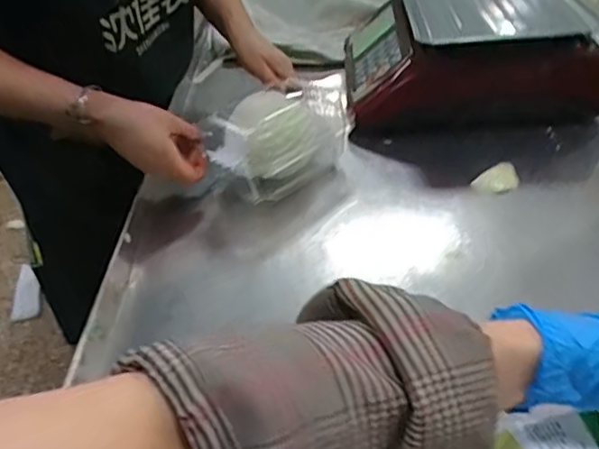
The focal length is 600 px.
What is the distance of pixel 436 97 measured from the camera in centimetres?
77.5

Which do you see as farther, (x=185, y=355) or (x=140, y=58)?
(x=140, y=58)

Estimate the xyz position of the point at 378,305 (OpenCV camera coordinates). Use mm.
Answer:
(39, 40, 292)

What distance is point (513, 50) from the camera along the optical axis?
74.8 centimetres

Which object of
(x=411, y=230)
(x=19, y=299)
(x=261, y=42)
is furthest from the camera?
(x=19, y=299)

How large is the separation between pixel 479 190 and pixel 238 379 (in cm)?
51.5

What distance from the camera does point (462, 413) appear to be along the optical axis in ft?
0.855

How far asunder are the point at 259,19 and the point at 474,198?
27.30 inches

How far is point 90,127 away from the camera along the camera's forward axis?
0.698m

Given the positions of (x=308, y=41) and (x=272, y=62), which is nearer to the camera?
(x=272, y=62)

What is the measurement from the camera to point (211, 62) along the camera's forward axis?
1.073m

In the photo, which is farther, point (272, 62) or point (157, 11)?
point (272, 62)

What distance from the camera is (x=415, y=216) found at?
2.214ft

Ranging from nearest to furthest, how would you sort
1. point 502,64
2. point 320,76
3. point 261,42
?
point 502,64 < point 261,42 < point 320,76

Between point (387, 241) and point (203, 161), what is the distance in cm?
23.6

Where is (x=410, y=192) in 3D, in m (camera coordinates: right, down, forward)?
(0.128, -0.037, 0.691)

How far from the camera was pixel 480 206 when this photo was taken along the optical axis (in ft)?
2.212

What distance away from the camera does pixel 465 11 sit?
0.893m

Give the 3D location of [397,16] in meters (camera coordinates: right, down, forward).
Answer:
(0.142, -0.302, 0.864)

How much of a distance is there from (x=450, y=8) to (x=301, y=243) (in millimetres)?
467

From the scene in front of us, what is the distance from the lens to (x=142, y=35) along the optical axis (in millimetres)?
756

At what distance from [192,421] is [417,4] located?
0.790 meters

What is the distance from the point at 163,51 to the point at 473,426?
69.2 cm
